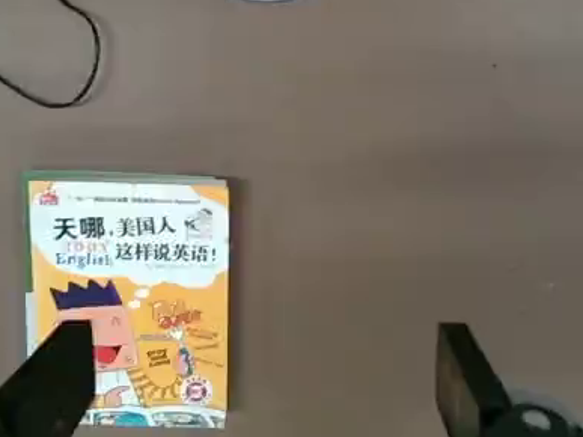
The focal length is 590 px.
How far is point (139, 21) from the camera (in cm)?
51.8
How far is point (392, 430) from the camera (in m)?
0.587
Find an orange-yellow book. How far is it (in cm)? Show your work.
Position in the image: (127, 249)
Edge pixels: (26, 299), (228, 299)
Apparent size = 228 - 26 = 202 px
True size ≈ 18.5 cm
Depth = focal length * true size / apparent size = 590 * 18.5 / 202 = 54.0 cm
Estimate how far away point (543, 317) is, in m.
0.575
